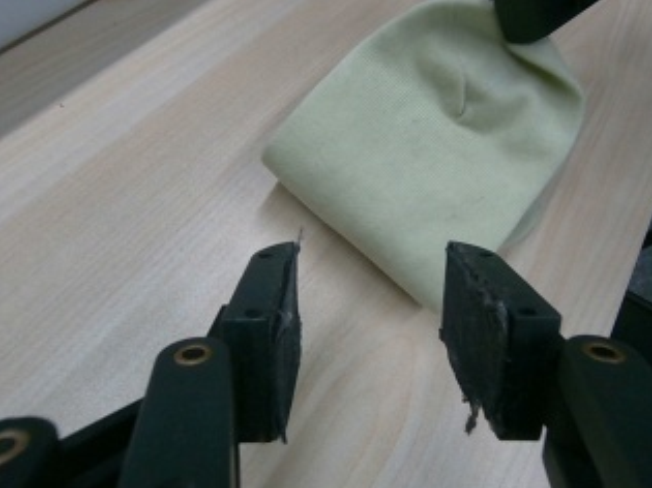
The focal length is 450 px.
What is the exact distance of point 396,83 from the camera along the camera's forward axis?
168 mm

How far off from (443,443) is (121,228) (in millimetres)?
126

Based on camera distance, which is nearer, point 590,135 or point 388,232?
point 388,232

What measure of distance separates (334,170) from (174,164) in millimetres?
60

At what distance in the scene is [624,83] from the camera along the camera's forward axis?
234mm

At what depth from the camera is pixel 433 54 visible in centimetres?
16.8

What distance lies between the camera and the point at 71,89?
17.5 cm

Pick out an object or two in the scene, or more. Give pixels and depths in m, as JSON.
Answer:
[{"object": "fabric", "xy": [462, 96], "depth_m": 0.170}]

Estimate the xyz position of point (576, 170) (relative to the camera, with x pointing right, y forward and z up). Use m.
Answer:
(0.113, 0.199, 0.033)

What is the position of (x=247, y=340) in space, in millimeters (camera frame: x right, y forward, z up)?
(-13, 74, -16)

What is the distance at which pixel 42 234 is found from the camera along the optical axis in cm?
14.7

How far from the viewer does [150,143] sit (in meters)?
0.17

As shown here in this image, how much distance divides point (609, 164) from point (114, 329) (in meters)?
0.22

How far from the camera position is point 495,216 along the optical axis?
0.16 metres

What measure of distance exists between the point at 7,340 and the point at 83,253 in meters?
0.03

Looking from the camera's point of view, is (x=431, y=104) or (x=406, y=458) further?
(x=431, y=104)

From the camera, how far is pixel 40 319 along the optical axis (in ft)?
0.44

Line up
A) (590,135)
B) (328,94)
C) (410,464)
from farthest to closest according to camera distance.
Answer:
(590,135) → (328,94) → (410,464)
